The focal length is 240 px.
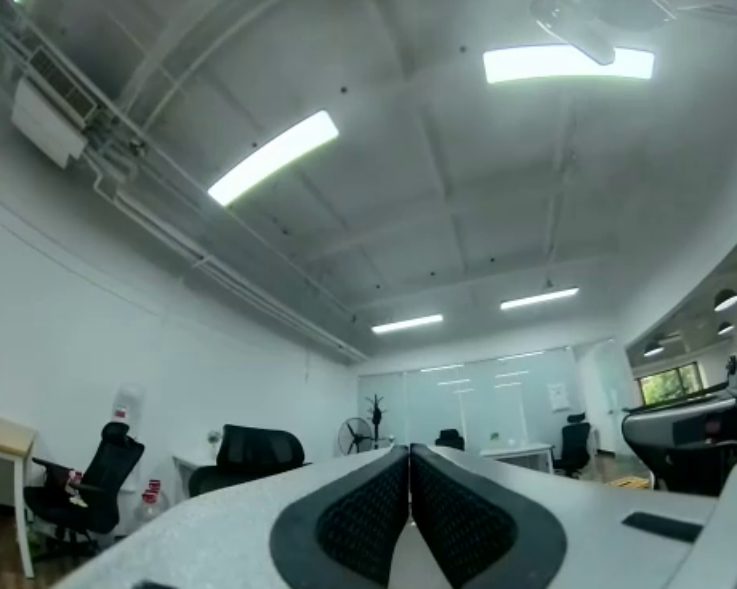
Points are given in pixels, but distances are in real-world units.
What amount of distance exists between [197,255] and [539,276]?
16.454ft

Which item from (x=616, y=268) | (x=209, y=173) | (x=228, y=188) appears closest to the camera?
(x=228, y=188)

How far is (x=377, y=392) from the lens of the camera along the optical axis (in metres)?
4.552

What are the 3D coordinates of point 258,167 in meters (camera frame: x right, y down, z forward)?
(-0.796, -0.922, 1.634)

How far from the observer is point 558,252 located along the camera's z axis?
326.6 centimetres

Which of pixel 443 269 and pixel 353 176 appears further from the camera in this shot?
pixel 443 269

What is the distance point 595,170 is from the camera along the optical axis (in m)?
2.115

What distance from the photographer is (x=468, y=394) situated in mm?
3757

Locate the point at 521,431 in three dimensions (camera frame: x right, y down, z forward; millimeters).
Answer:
(2437, 2181, 3035)

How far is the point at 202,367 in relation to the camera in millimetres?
2464

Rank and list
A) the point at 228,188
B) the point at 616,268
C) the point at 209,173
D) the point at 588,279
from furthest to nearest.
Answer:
the point at 588,279
the point at 616,268
the point at 209,173
the point at 228,188

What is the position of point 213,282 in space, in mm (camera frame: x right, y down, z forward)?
(-1985, -192, 2927)

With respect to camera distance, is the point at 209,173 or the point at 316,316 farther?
the point at 316,316

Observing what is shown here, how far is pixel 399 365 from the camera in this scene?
4.644 metres

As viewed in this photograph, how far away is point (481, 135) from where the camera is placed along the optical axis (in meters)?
2.146

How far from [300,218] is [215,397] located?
246.7 cm

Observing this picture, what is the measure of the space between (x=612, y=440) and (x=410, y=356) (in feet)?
13.697

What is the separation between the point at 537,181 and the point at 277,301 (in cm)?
354.5

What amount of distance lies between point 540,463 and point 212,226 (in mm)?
5736

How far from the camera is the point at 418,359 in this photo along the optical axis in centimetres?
453.9

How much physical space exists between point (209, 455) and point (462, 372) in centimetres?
400.5

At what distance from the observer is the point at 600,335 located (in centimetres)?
316.1

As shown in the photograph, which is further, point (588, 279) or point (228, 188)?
point (588, 279)
